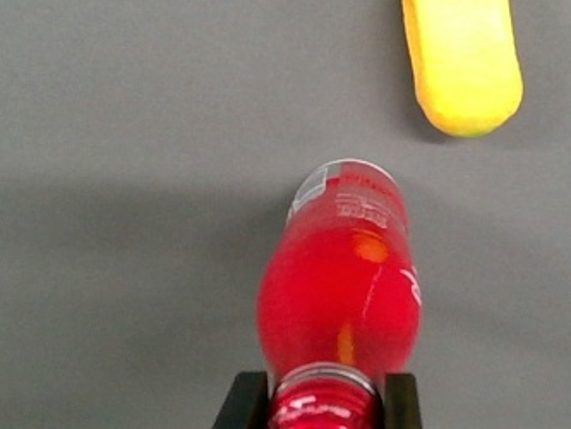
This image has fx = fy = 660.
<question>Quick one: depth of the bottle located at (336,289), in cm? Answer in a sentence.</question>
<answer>Measured from the camera, the bottle located at (336,289) is 17.7 centimeters away.</answer>
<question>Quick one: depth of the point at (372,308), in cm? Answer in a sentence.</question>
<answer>Measured from the camera, the point at (372,308) is 17.4 centimeters away.</answer>
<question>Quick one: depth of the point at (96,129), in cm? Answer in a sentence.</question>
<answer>Measured from the camera, the point at (96,129) is 31.0 centimeters away.</answer>
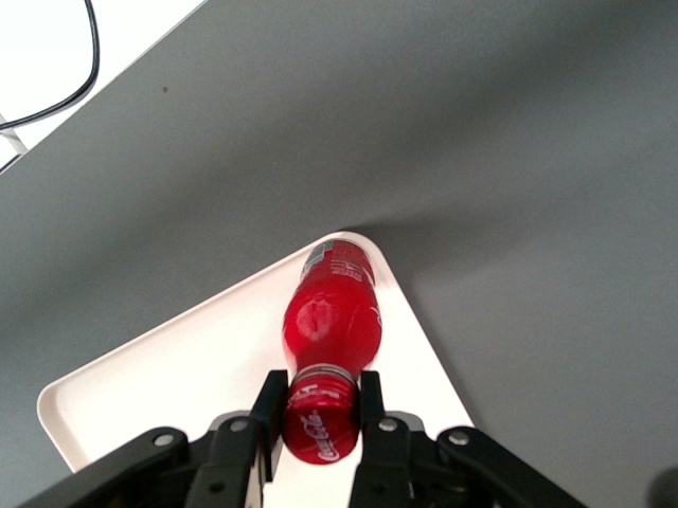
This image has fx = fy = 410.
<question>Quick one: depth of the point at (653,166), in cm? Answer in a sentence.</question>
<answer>Measured from the camera, the point at (653,166) is 30.2 centimeters away.</answer>
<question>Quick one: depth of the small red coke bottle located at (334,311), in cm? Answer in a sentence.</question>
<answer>Measured from the camera, the small red coke bottle located at (334,311) is 18.0 centimeters away.</answer>
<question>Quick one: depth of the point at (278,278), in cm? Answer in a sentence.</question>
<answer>Measured from the camera, the point at (278,278) is 35.0 centimeters away.</answer>
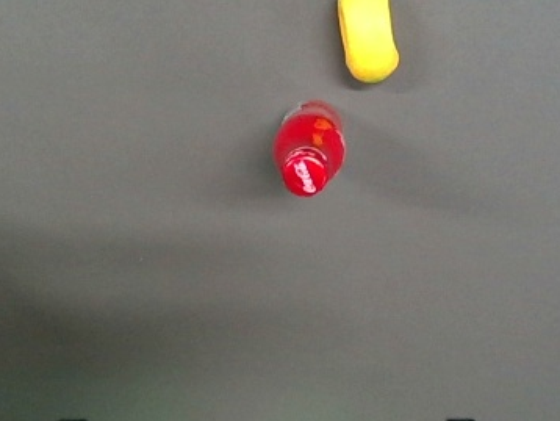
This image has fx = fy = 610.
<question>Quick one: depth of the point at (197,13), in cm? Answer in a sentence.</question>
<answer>Measured from the camera, the point at (197,13) is 51.3 centimeters away.</answer>
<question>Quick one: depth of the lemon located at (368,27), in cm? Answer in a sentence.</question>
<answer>Measured from the camera, the lemon located at (368,27) is 46.2 centimeters away.</answer>
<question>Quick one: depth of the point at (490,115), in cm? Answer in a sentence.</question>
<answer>Measured from the camera, the point at (490,115) is 52.2 centimeters away.</answer>
